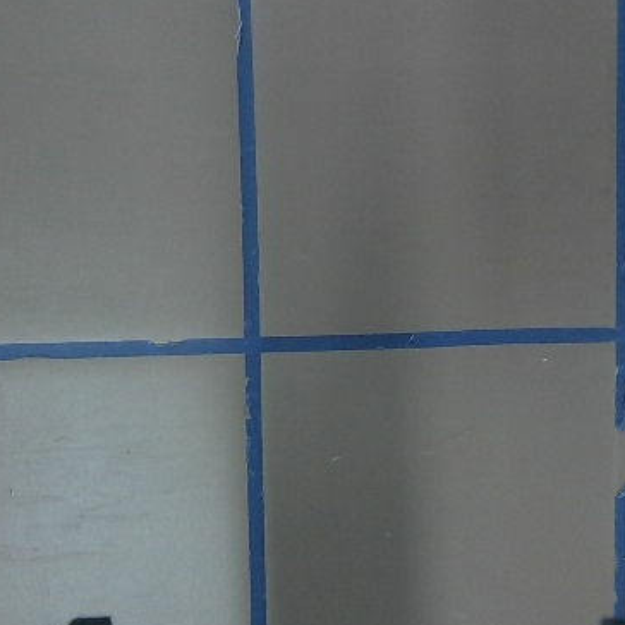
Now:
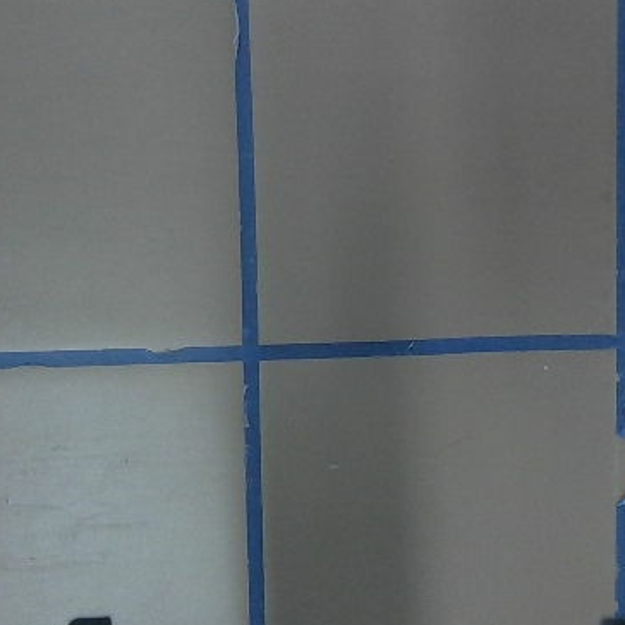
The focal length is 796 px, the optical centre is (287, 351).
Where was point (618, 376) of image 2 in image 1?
[618, 369]
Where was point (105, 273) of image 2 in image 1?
[108, 266]
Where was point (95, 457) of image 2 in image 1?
[97, 448]
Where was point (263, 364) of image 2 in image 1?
[265, 357]
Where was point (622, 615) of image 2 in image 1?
[621, 613]
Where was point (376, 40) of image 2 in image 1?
[378, 34]
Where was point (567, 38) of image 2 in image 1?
[567, 33]
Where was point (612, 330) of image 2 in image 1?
[611, 323]
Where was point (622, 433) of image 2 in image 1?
[621, 426]
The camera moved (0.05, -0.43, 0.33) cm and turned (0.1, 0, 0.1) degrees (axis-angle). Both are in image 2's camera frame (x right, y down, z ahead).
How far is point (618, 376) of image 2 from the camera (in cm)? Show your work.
In image 1: (618, 369)
Lens distortion: small
Without the rotation = (618, 369) rotated by (-0.1, 0, -0.1) degrees = (618, 370)
Parallax in y = 370 - 376 = -6 px, too small to triangulate
Depth by eye: about 51.4 cm
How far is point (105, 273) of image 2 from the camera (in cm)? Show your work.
In image 1: (108, 266)
Lens distortion: small
Without the rotation = (108, 266) rotated by (-0.1, 0, -0.1) degrees = (108, 268)
Parallax in y = 268 - 273 = -5 px, too small to triangulate
Depth by eye: about 48.5 cm
